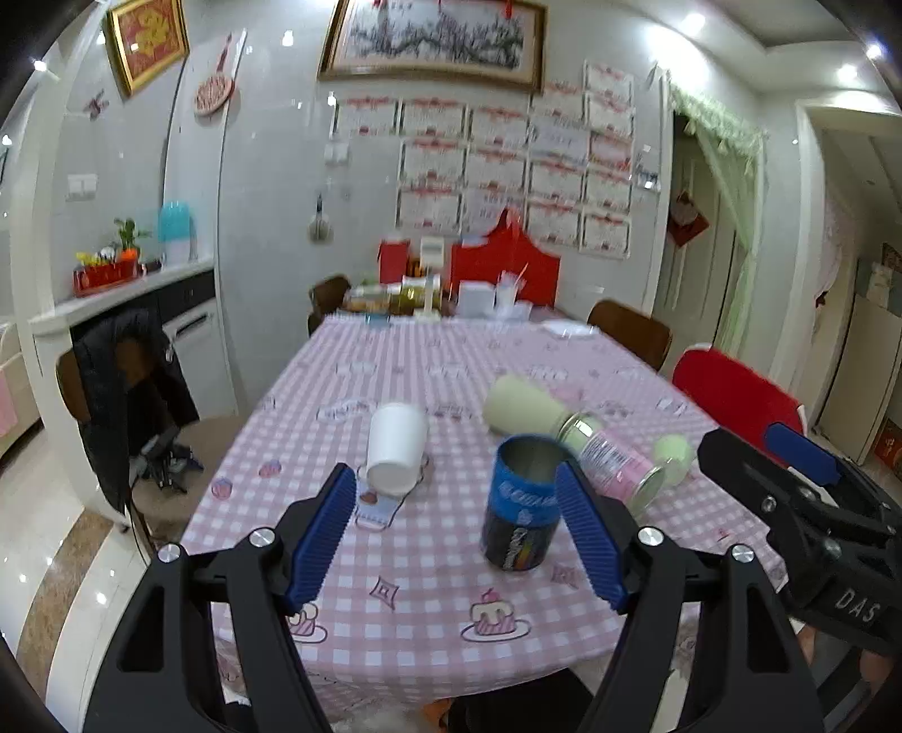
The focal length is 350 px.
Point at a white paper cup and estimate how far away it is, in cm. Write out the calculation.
Location: (399, 426)
Edges: (368, 445), (423, 453)
Apparent size = √((423 - 368)² + (453 - 445)²) = 56 px
True size ≈ 5.9 cm
Depth = focal length · true size / apparent size = 350 · 5.9 / 56 = 36.9 cm
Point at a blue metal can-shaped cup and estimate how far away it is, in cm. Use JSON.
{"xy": [521, 512], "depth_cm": 23.9}
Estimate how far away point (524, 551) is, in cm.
25.4
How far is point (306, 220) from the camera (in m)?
1.26
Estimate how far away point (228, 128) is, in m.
1.00
